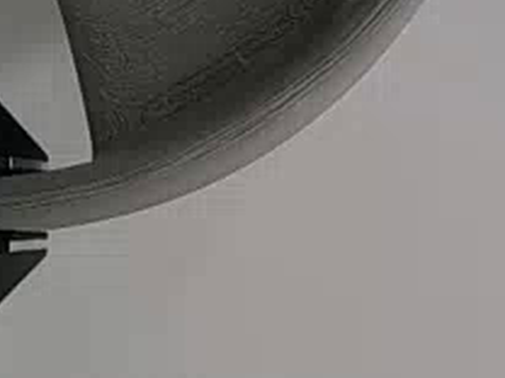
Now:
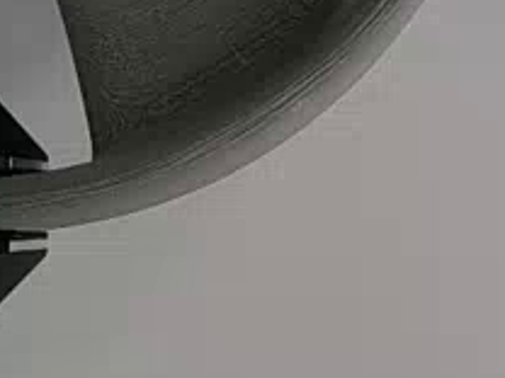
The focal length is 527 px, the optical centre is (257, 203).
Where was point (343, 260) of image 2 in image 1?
[358, 253]
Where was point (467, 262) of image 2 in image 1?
[462, 255]
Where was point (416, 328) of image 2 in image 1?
[420, 309]
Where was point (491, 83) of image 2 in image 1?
[480, 107]
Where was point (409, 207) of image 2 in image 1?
[412, 209]
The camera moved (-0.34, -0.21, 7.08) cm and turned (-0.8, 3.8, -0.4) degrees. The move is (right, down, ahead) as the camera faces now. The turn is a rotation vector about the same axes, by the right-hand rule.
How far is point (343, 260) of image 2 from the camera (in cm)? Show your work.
Match in image 1: (358, 253)
Lens distortion: small
With the camera's turn undone = (358, 253) rotated by (0.8, -3.8, 0.4) degrees = (322, 246)
Disparity in x = 322 - 343 = -21 px
Pixels from centre = 322 - 257 = 65 px
Depth = (focal length × move right - pixels from centre × move ahead) / disparity = (527 × (-0.34) - 65 × 7.08) / (-21) = (-179.18 - 460.2) / (-21) = -639.38 / (-21) = 30.4 cm
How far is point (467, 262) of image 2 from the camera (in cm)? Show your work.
Match in image 1: (462, 255)
Lens distortion: small
With the camera's turn undone = (462, 255) rotated by (0.8, -3.8, 0.4) degrees = (422, 248)
Disparity in x = 422 - 467 = -45 px
Pixels from centre = 422 - 257 = 165 px
Depth = (focal length × move right - pixels from centre × move ahead) / disparity = (527 × (-0.34) - 165 × 7.08) / (-45) = (-179.18 - 1168.2) / (-45) = -1347.38 / (-45) = 29.9 cm
